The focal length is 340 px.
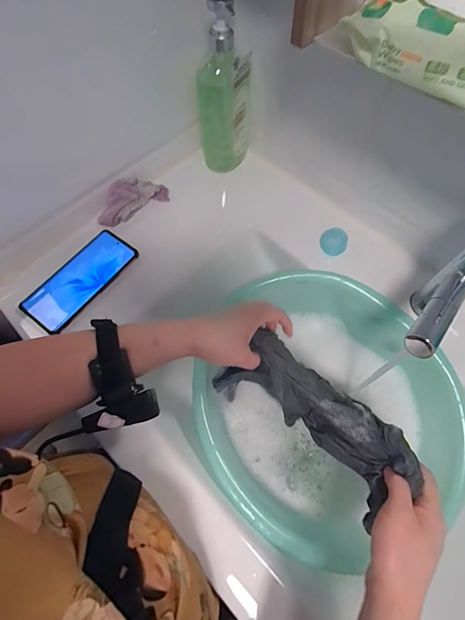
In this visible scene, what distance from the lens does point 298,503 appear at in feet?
1.66

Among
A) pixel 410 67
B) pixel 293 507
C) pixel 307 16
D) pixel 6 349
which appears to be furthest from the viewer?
pixel 293 507

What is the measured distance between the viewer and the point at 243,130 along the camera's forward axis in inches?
22.32

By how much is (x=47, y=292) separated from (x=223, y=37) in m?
0.45

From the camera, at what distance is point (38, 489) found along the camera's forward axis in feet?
0.94

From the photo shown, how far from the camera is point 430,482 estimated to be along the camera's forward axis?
14.32 inches

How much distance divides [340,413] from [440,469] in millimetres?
226

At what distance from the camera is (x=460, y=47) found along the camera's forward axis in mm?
199

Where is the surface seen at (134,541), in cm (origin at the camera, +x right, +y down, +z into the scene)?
(-7.9, 18.8, 32.2)

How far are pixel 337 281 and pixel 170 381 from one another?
30.2 centimetres

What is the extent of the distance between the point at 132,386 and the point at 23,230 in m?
0.30

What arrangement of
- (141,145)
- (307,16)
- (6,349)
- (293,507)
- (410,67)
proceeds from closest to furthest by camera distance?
(410,67) < (307,16) < (6,349) < (293,507) < (141,145)

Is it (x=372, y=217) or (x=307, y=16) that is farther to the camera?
(x=372, y=217)

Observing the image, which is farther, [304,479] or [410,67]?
[304,479]

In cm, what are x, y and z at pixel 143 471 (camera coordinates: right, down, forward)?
(-10.2, 18.5, 44.3)

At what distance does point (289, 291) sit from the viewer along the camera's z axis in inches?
21.38

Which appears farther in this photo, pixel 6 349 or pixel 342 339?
pixel 342 339

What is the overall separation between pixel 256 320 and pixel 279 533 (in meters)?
0.25

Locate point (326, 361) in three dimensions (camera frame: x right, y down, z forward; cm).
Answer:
(15.9, 8.0, 56.5)

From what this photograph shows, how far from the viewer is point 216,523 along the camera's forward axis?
1.398 feet

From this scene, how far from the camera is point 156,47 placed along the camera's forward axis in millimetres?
466

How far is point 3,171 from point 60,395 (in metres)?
0.30

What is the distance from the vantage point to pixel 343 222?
23.55 inches
